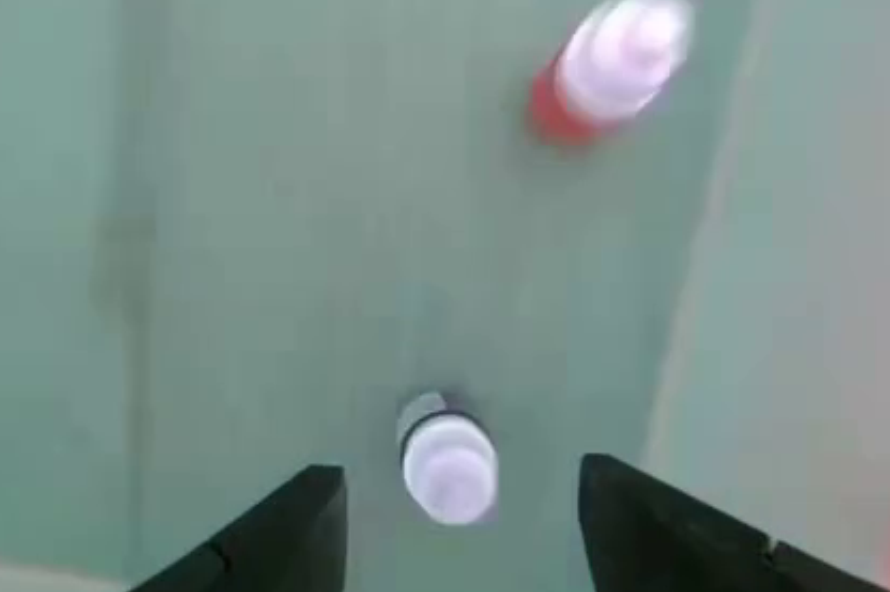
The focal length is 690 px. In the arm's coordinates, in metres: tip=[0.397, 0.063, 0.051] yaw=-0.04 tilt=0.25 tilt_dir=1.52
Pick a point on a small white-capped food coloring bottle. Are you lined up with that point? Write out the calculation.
Small white-capped food coloring bottle: at (448, 464)
Spot straight below the gripper: (455, 452)
Error right in the picture: about -0.001 m
Error up in the picture: about -0.003 m
Picture right, in the arm's axes = (cos(yaw), sin(yaw)) = (cos(-0.04), sin(-0.04)) = (0.999, -0.040)
Picture up, in the arm's axes = (-sin(yaw), cos(yaw)) = (0.040, 0.999)
Move = error right * picture right + error up * picture up = -0.001 * (0.999, -0.040) + (-0.003) * (0.040, 0.999) = (-0.001, -0.003) m
New position = tip + move = (0.397, 0.063) + (-0.001, -0.003) = (0.396, 0.060) m
Distance to move = sqrt((-0.001)^2 + (-0.003)^2) = 0.003 m
Lined up (within 0.02 m)? 0.003 < 0.02, so yes
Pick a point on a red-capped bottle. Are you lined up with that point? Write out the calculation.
Red-capped bottle: at (606, 65)
Spot straight below the gripper: (455, 452)
Error right in the picture: about 0.025 m
Error up in the picture: about 0.068 m
Picture right, in the arm's axes = (cos(yaw), sin(yaw)) = (cos(-0.04), sin(-0.04)) = (0.999, -0.040)
Picture up, in the arm's axes = (-sin(yaw), cos(yaw)) = (0.040, 0.999)
Move = error right * picture right + error up * picture up = 0.025 * (0.999, -0.040) + 0.068 * (0.040, 0.999) = (0.028, 0.067) m
New position = tip + move = (0.397, 0.063) + (0.028, 0.067) = (0.425, 0.130) m
Distance to move = sqrt(0.028^2 + 0.067^2) = 0.073 m
Lined up (within 0.02 m)? 0.073 >= 0.02, so no
